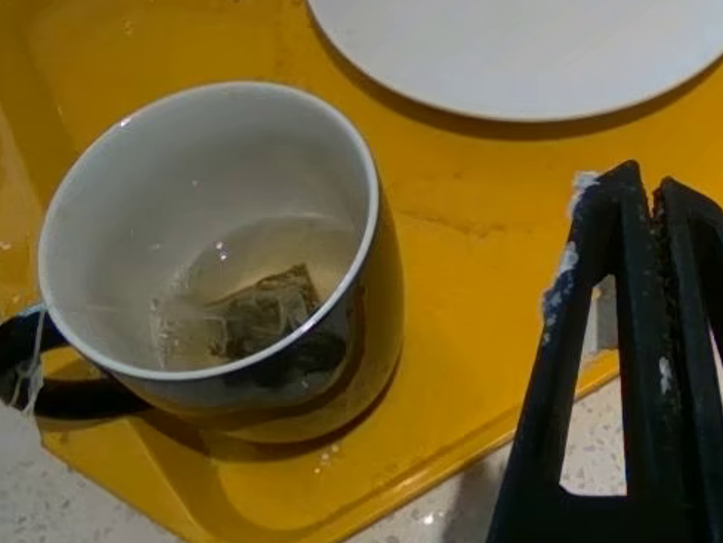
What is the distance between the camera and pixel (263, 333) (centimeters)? 31.4 cm
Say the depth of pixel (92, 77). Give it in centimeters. 43.3 cm
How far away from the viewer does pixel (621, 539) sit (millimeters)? 79 mm
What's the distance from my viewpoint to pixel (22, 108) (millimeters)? 409 mm
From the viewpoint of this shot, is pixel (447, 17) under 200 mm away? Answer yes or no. No
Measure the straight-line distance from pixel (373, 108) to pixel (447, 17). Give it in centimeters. 5.0 cm
